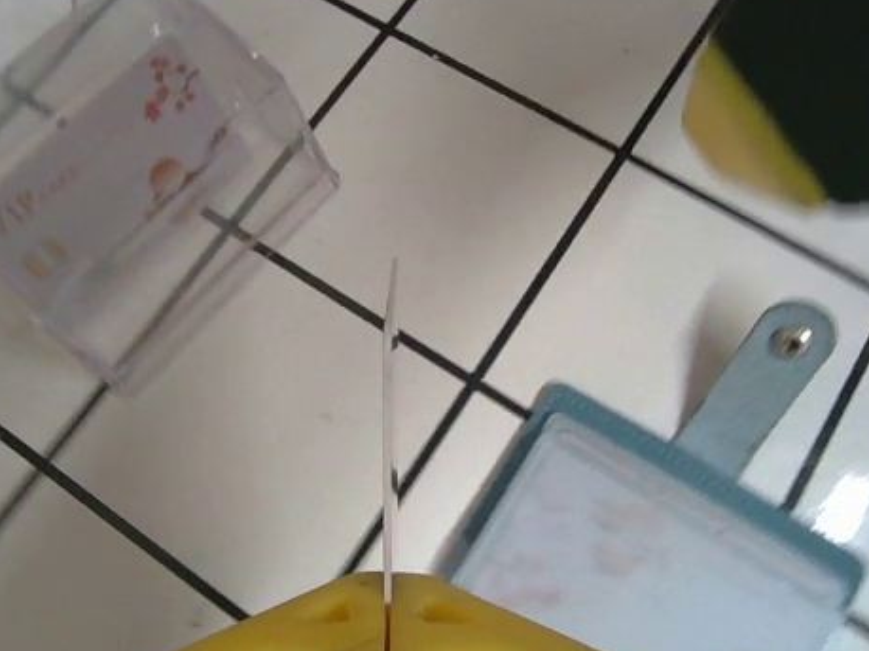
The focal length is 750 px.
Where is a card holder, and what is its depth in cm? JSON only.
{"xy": [659, 545], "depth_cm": 21.6}
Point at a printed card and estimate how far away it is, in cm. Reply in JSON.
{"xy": [131, 167], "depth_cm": 23.2}
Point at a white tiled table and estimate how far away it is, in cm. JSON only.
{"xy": [339, 93], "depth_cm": 27.7}
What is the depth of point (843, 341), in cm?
24.0
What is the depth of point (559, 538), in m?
0.218
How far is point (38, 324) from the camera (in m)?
0.253
